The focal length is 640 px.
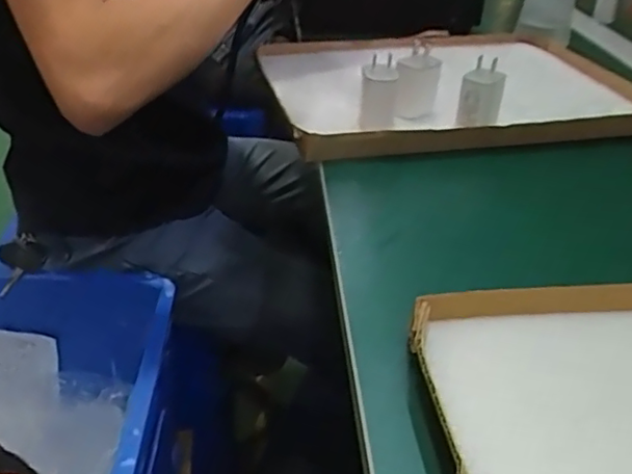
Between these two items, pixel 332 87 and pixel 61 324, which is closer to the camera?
pixel 332 87

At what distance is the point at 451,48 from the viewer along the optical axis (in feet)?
2.590

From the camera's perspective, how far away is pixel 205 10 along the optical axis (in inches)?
21.12

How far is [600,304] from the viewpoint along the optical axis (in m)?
0.353

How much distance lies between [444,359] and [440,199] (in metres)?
0.253

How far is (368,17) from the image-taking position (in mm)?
1165

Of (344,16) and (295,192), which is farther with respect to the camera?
(344,16)

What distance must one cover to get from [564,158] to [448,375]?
0.308m

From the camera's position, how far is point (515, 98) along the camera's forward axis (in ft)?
2.000

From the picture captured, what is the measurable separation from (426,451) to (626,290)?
16.2 cm

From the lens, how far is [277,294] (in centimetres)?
79.6

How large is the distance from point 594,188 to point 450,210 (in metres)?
0.122

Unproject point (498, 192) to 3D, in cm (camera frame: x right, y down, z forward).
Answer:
(15.8, -3.8, 55.5)

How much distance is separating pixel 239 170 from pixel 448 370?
30.27 inches

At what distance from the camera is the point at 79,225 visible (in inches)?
32.59

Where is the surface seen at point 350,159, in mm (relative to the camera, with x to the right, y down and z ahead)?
(30, -66, 544)

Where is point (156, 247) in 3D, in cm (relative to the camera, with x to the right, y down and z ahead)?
(-19.6, 1.3, 78.7)

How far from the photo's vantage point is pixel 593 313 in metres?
0.350

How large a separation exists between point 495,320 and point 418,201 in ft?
0.768

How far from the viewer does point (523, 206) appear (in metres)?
0.560

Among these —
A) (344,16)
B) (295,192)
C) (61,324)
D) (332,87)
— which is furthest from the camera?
(344,16)

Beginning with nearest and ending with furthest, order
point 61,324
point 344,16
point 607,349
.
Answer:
point 607,349 < point 61,324 < point 344,16

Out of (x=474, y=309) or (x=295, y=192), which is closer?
(x=474, y=309)
